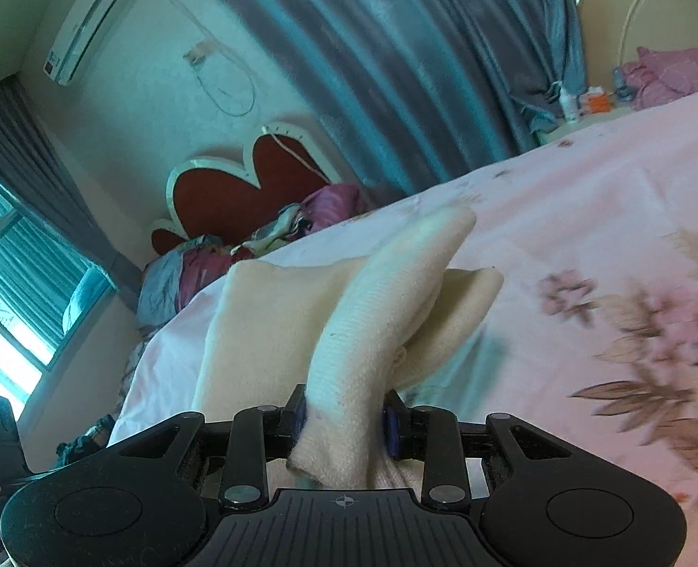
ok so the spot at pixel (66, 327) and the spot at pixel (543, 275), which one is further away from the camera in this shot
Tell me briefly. The spot at pixel (66, 327), by depth.
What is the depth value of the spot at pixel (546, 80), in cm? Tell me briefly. About 109 centimetres.
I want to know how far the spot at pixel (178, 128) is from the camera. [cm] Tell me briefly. Depth: 159 centimetres.
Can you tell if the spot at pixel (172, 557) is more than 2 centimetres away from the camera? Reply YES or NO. YES
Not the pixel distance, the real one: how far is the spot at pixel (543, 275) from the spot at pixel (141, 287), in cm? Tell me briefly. It comes to 219 centimetres.
